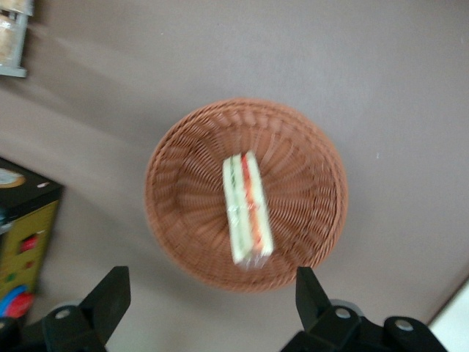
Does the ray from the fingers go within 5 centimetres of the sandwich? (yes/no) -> Yes
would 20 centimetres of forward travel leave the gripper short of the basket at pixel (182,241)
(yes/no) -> Yes
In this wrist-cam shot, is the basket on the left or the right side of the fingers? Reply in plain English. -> Left!
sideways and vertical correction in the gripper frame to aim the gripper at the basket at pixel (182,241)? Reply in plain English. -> Move 7.3 centimetres left and 9.6 centimetres down.
